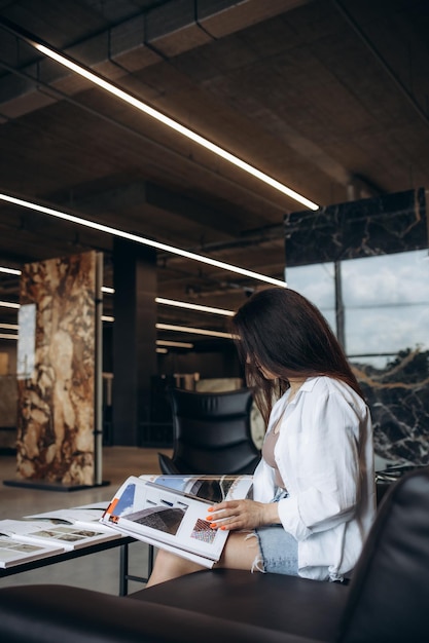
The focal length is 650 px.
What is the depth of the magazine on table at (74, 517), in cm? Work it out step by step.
Edges: (25, 518), (108, 504)
Actual size ≈ 29.0 cm
Size in pixels = sqrt((108 - 25)^2 + (518 - 504)^2) = 84 px
Distance from the camera = focal length * actual size / size in pixels = 650 * 29.0 / 84 = 224.4 cm
